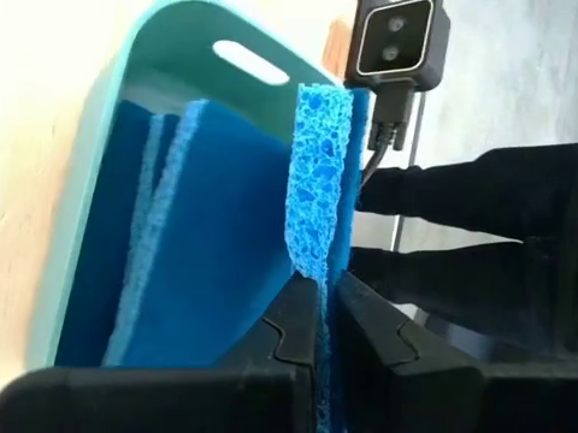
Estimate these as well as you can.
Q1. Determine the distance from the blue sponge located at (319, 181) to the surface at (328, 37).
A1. ~17.8 cm.

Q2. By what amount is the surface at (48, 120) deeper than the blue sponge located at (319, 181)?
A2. ~4.6 cm.

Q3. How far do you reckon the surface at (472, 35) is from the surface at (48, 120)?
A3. ~262.4 cm.

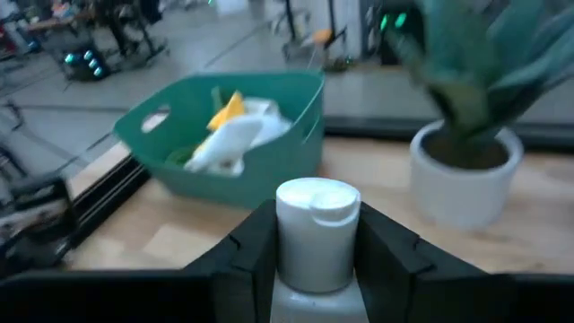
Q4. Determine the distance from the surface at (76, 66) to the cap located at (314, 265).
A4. ~522.2 cm.

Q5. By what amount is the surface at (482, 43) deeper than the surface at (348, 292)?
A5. ~11.8 cm.

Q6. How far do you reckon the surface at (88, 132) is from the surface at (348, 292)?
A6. ~345.4 cm.

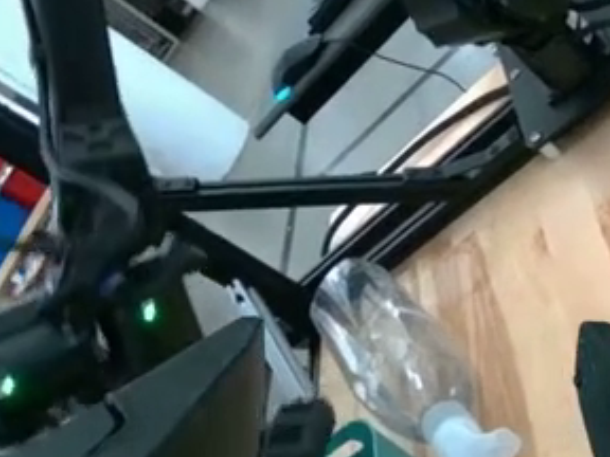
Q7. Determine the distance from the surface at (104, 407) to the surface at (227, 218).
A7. ~63.6 cm.

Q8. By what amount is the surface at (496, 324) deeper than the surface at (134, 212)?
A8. ~11.0 cm.

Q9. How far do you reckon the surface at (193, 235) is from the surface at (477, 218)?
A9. ~27.0 cm.

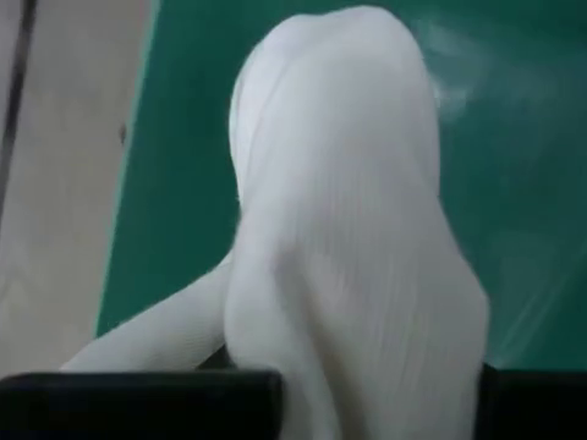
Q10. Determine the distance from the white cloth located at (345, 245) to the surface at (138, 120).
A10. ~8.5 cm.

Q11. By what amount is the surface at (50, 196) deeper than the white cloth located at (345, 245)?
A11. ~155.6 cm.

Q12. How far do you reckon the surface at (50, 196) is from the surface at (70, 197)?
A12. ~11.7 cm.

